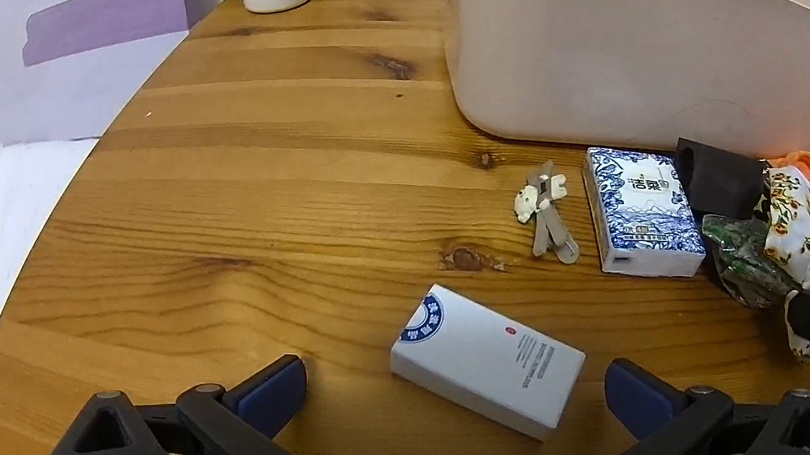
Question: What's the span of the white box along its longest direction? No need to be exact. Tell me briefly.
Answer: Somewhere around 59mm.

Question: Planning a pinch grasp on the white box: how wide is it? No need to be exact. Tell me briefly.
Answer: 34mm, roughly.

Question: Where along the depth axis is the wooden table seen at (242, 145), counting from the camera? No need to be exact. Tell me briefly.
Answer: Somewhere near 226mm.

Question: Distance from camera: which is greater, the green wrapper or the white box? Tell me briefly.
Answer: My answer is the green wrapper.

